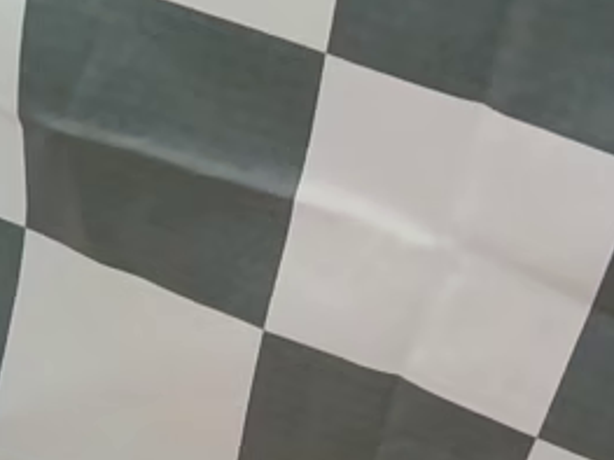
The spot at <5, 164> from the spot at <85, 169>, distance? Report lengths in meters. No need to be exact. around 0.05 m
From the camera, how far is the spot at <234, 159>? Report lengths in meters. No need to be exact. around 0.47 m
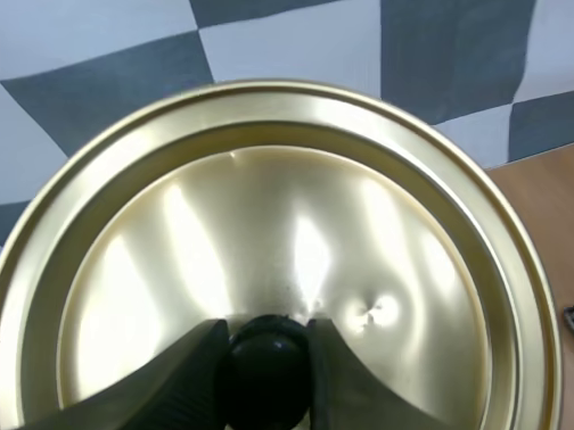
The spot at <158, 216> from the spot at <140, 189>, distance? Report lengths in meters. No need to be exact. around 0.01 m
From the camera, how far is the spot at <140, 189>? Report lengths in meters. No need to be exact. around 0.16 m
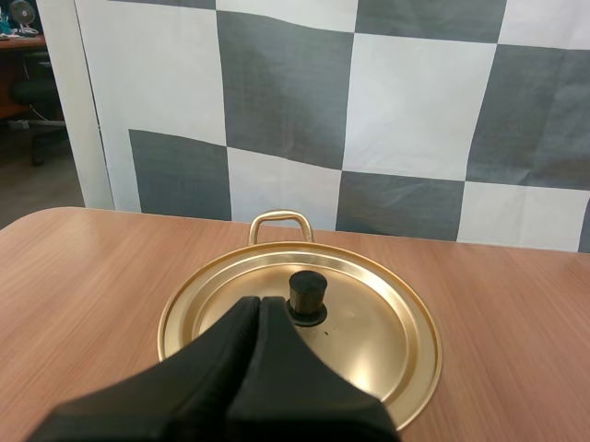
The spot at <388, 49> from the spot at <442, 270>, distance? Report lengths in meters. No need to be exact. around 0.26 m
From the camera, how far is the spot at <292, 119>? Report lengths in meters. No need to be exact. around 0.43 m
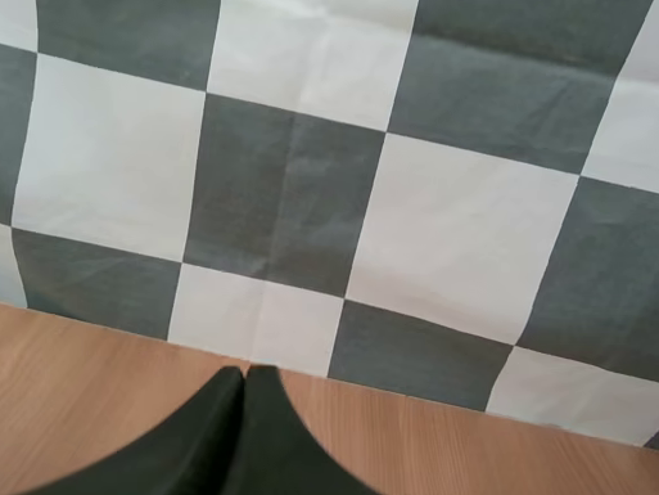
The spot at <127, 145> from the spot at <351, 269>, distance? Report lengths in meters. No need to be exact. around 0.23 m
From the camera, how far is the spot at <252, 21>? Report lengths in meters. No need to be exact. around 0.40 m
